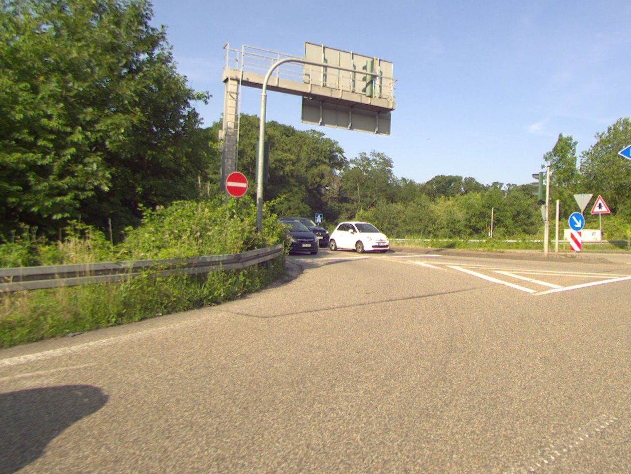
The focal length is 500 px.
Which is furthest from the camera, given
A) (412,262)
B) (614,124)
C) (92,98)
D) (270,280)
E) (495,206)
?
(495,206)

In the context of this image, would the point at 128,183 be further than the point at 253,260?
Yes

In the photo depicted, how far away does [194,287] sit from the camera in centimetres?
894

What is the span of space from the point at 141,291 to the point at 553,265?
45.3 ft

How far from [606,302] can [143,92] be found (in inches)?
437

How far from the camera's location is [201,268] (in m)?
9.29

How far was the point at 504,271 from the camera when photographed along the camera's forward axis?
46.3ft

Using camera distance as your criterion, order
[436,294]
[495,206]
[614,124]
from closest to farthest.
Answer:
[436,294], [614,124], [495,206]

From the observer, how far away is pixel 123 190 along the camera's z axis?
1366 cm

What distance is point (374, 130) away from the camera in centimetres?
2355

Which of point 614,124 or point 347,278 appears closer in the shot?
point 347,278

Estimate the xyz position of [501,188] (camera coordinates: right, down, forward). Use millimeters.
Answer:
(24879, -6181, 64647)

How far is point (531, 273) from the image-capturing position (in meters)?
13.5

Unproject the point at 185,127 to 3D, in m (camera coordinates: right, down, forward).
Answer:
(-3.65, -2.98, 14.14)

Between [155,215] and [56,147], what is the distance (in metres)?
2.70

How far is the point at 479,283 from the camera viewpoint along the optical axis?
11761 mm

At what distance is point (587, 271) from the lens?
14071 millimetres

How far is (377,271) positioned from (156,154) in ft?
22.4

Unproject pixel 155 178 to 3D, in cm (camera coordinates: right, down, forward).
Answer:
(-437, -155, 1386)

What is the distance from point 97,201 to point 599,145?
150 feet

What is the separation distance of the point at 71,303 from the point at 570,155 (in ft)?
138

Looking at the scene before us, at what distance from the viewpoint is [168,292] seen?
8449mm

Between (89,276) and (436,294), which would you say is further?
(436,294)
